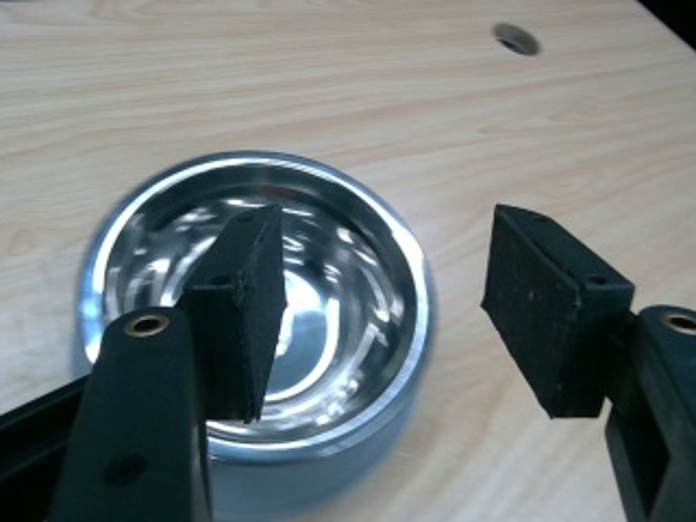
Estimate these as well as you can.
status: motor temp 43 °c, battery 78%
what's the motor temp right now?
the motor temp is 43 °c.
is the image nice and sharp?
no, it's a bit soft and blurry.
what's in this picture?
a shiny metal bowl sits on a light wood-grain table, with the two black jaws of a gripper in front of the camera.
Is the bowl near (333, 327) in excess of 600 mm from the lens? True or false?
False.
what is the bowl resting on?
a light wood-grain table
